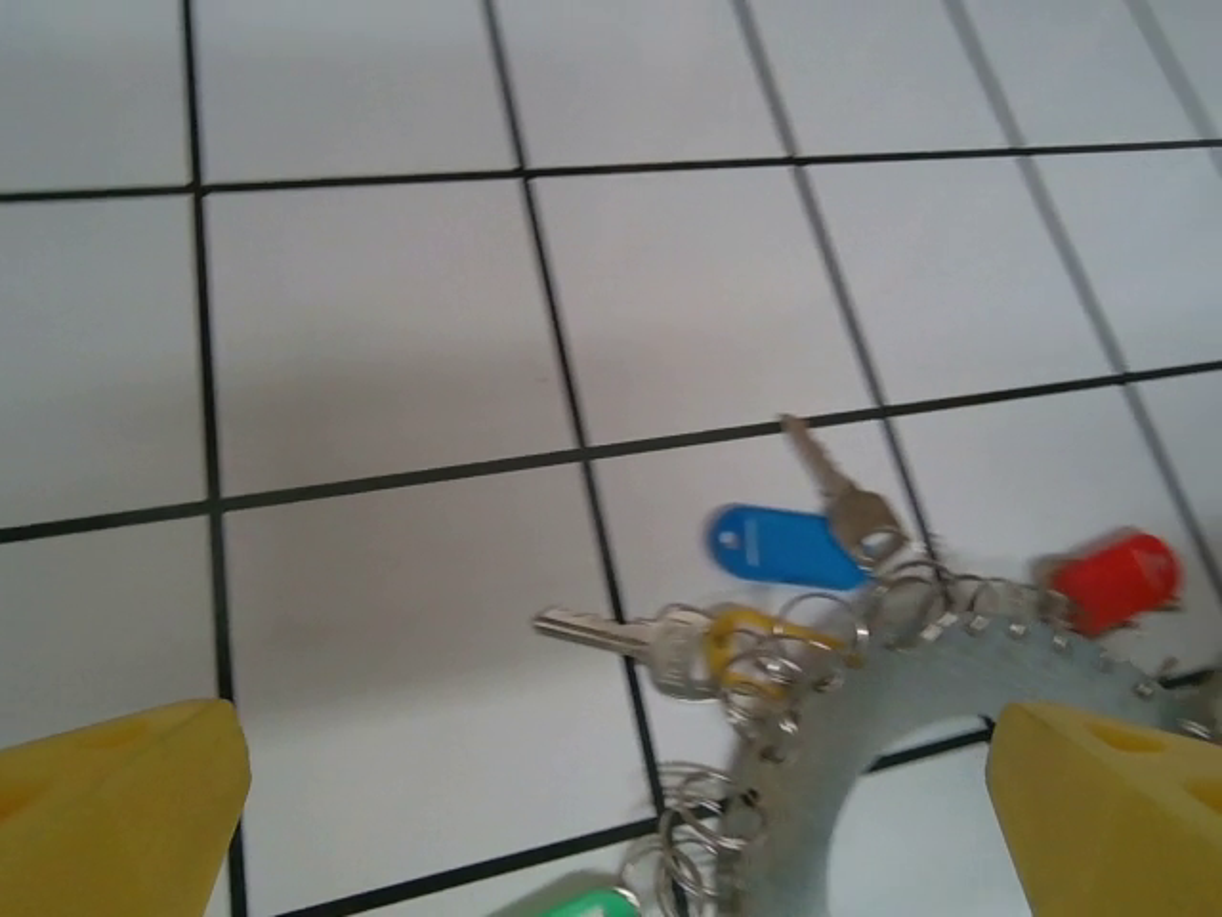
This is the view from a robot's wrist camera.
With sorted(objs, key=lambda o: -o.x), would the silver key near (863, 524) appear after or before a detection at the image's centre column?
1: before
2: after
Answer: 1
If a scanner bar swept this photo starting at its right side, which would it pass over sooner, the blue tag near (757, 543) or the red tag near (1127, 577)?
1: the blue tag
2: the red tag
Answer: 2
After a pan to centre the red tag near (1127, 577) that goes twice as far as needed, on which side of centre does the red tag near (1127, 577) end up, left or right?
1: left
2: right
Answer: 1
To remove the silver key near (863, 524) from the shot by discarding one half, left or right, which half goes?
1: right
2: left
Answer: 1
